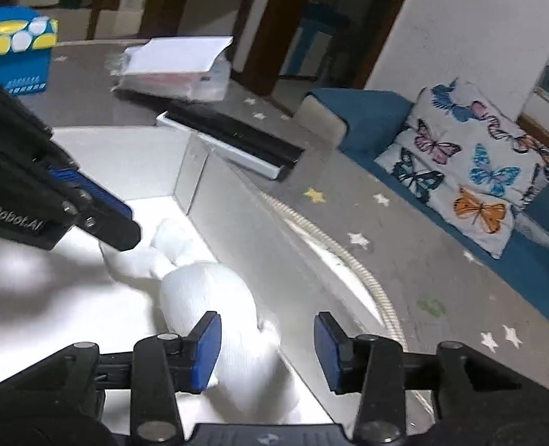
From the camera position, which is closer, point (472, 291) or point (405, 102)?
point (472, 291)

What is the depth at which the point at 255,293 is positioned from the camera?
0.268m

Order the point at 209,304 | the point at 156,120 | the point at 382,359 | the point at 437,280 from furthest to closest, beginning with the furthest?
the point at 156,120, the point at 437,280, the point at 209,304, the point at 382,359

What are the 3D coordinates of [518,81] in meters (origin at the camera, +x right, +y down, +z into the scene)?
(1.200, -0.698, 1.495)

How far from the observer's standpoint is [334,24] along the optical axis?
3.165 meters

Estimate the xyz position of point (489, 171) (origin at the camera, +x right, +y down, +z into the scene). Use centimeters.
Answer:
(85.9, -20.8, 133.6)

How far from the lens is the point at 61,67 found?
0.496 meters

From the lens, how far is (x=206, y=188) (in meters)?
0.305

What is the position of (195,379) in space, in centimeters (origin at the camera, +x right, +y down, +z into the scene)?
(-2.1, 4.2, 9.5)

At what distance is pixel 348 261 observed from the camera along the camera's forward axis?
360 mm

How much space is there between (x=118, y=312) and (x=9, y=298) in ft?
0.250

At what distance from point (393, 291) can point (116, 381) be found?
1.027 feet

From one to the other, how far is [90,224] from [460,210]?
141.5 cm

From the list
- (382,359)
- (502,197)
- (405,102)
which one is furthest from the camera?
(405,102)

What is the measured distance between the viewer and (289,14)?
2.367 m

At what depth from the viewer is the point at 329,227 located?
0.399m

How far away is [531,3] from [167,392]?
209.1 cm

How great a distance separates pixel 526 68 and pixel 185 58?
5.813 feet

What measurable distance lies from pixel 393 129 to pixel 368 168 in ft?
0.941

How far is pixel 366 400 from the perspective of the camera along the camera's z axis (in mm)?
65

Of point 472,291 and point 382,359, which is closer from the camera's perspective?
point 382,359

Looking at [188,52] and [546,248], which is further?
[546,248]

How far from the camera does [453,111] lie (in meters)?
1.441
